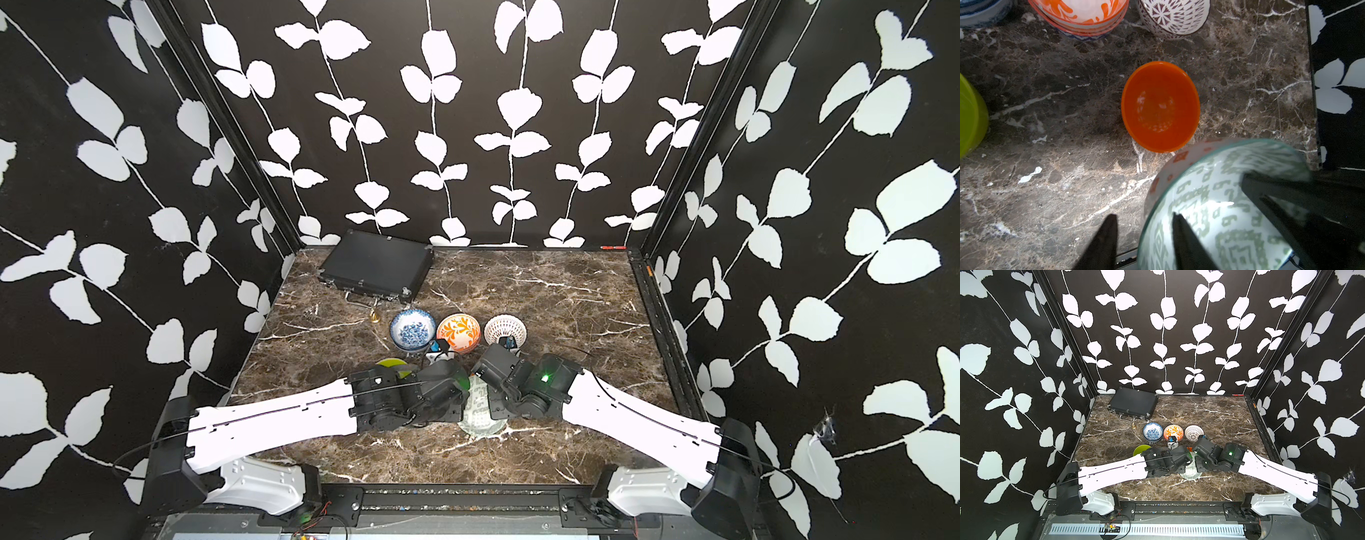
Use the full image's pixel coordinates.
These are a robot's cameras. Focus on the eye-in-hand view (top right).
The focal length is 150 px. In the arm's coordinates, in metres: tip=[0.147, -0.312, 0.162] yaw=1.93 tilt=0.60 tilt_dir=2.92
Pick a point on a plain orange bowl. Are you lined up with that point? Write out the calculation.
Plain orange bowl: at (1160, 107)
Spot straight below the gripper: (1144, 220)
Offset right in the image ≈ 0.074 m
Offset up in the image ≈ 0.092 m
Image right, in the arm's axes = (cos(yaw), sin(yaw)) = (cos(1.93), sin(1.93)) = (-0.352, 0.936)
Image up, in the arm's axes = (-sin(yaw), cos(yaw)) = (-0.936, -0.352)
Move = offset right · image right + offset up · image up = 0.074 · (-0.352, 0.936) + 0.092 · (-0.936, -0.352) = (-0.112, 0.037) m
Goal = tip + move = (0.147, -0.312) + (-0.112, 0.037) = (0.035, -0.275) m
Distance to move = √((-0.112)² + 0.037²) = 0.118 m
Lined up (within 0.02 m)? 0.118 ≥ 0.02, so no
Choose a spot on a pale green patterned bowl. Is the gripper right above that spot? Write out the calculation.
Pale green patterned bowl: at (1226, 210)
Spot straight below the gripper: (1144, 220)
Offset right in the image ≈ 0.084 m
Offset up in the image ≈ -0.015 m, after correcting for the viewing angle (in raw pixels, the point is above the landing spot)
Image right, in the arm's axes = (cos(yaw), sin(yaw)) = (cos(1.93), sin(1.93)) = (-0.352, 0.936)
Image up, in the arm's axes = (-sin(yaw), cos(yaw)) = (-0.936, -0.352)
Move = offset right · image right + offset up · image up = 0.084 · (-0.352, 0.936) + (-0.015) · (-0.936, -0.352) = (-0.016, 0.084) m
Goal = tip + move = (0.147, -0.312) + (-0.016, 0.084) = (0.131, -0.228) m
Distance to move = √((-0.016)² + 0.084²) = 0.086 m
Lined up (within 0.02 m)? 0.086 ≥ 0.02, so no
